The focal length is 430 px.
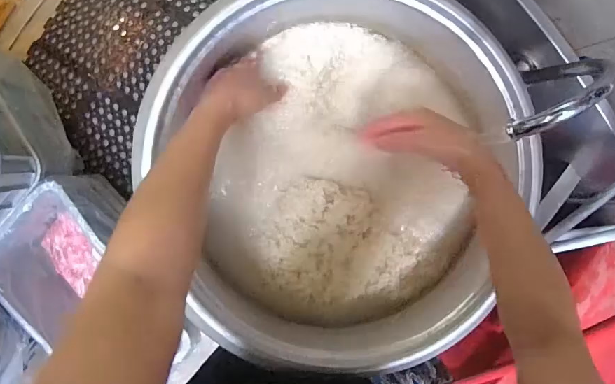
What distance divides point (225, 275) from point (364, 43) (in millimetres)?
344

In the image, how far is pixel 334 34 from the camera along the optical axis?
1.707 ft

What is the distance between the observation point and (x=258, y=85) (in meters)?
0.464

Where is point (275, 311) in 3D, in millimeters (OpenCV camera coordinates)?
(-42, 151, 529)

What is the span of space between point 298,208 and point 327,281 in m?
0.095

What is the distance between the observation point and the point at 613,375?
0.740m

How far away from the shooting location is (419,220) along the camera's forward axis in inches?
21.07

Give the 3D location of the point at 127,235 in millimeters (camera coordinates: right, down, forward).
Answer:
(-123, 27, 274)

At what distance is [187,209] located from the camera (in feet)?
1.027

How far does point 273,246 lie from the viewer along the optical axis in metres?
0.505

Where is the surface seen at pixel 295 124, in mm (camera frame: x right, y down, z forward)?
(-14, -79, 502)

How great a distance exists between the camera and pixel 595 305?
71.6 centimetres

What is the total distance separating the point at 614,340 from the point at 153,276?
0.913 meters

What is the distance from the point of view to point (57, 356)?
19.9cm

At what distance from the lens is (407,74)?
0.547 m

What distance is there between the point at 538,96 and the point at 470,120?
10.9cm
